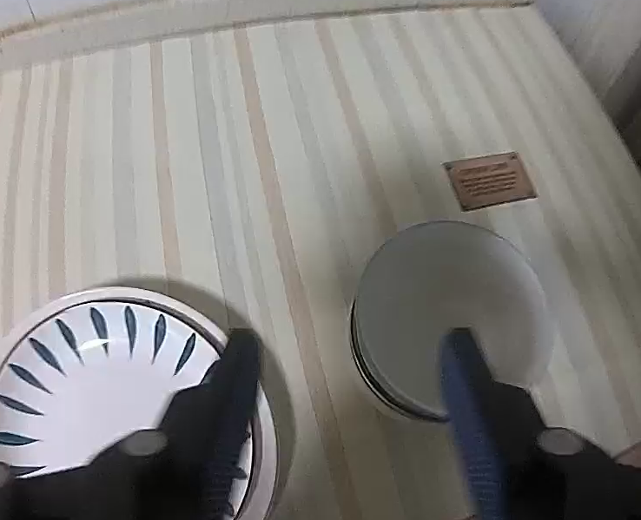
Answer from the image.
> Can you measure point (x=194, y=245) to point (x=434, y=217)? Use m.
0.198 m
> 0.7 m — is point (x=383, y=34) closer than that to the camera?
yes
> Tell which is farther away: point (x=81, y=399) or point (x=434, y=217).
point (x=434, y=217)
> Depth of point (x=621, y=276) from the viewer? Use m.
0.426 m
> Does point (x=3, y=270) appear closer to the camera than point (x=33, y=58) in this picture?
yes
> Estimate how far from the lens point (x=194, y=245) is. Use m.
0.417 m
